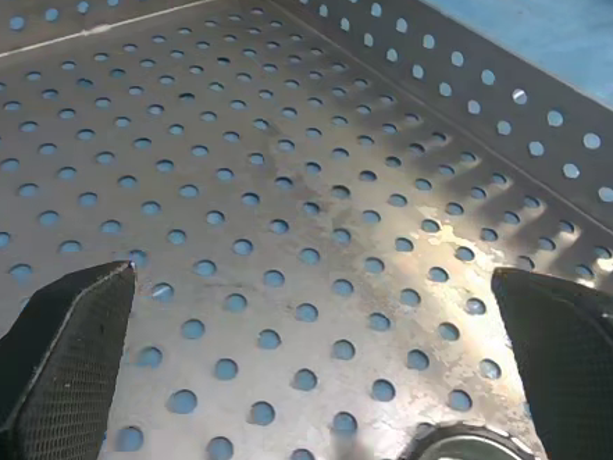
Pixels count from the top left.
Query: Could you figure out which of point (610, 170) and point (412, 343) is farther away? Answer in a sentence.
Result: That would be point (610, 170).
Query: Would you say point (463, 217) or point (357, 403) is farther from the camera? Answer in a sentence.
Result: Point (463, 217) is deeper.
Query: So how far is point (463, 217) from point (610, 170)? Tell me briefly.
Result: About 0.053 m apart.
Query: I'm trying to tell which is farther from the camera, point (111, 177) or point (117, 273). Answer in a sentence.
Result: It's point (111, 177).
Query: what depth is point (609, 324) at
Tell me briefly.
Result: Roughly 0.077 m.
Query: How far is point (117, 273) located from point (609, 324)? Tell me briefly.
Result: About 0.075 m, straight-line.
